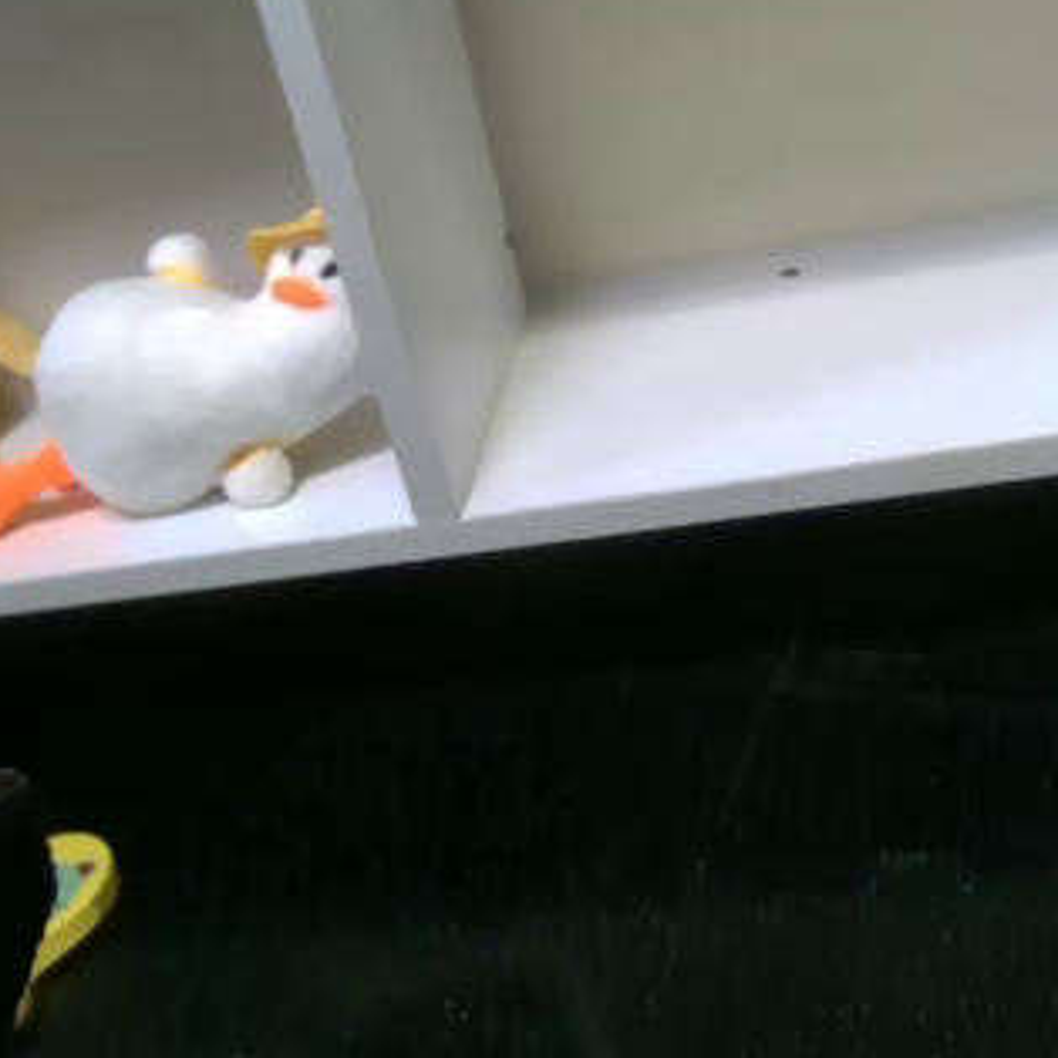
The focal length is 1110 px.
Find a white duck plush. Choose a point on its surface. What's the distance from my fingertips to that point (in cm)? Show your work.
Where the fingertips would meet: at (576, 800), depth ~ 9.9 cm
White duck plush: at (193, 379), depth ~ 33.4 cm
Forward = object depth - fingertip depth = 33.4 - 9.9 = 23.5 cm
Right of the fingertips ~ -11.5 cm
Down from the fingertips ~ -5.6 cm
Straight-line distance = sqrt(forward**2 + right**2 + down**2) = sqrt(23.5**2 + (-11.5)**2 + (-5.6)**2) = 26.8 cm
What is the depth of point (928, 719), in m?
0.332
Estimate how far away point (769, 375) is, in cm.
36.3
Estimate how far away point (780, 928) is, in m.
0.281
